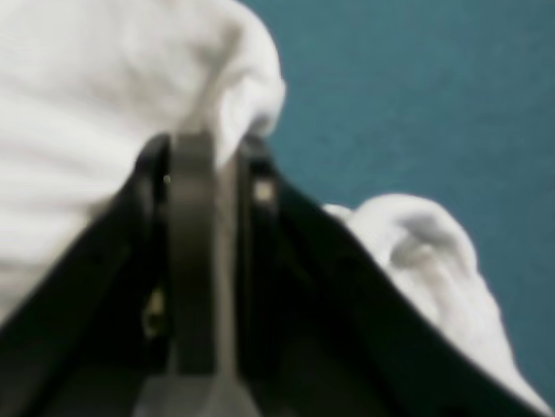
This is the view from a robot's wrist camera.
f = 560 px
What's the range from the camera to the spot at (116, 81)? ~13.3 centimetres.
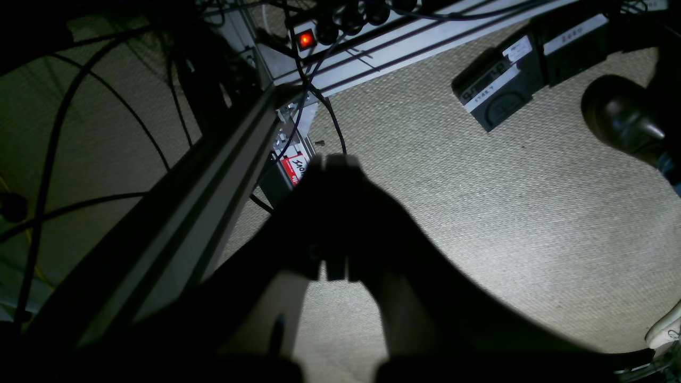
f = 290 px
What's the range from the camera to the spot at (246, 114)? ~38.4 centimetres.
